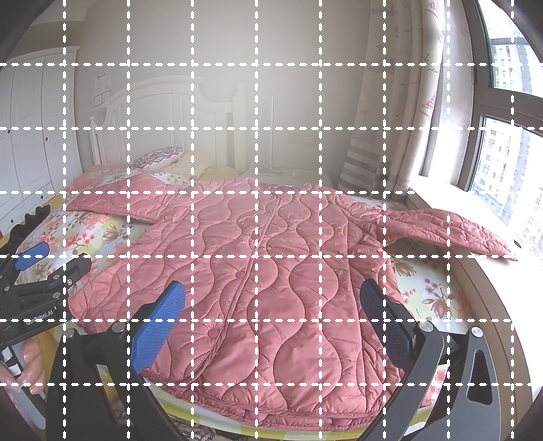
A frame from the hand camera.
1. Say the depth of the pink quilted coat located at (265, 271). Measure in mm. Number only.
321
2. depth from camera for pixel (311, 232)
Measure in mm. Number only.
417
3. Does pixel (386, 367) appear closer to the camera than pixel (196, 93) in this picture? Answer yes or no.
Yes
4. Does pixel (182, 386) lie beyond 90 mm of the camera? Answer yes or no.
Yes
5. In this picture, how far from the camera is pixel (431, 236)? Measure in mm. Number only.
319
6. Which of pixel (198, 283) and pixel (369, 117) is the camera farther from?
pixel (369, 117)
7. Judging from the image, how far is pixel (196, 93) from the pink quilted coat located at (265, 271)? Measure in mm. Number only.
1309
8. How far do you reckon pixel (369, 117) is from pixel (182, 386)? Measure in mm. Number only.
1122
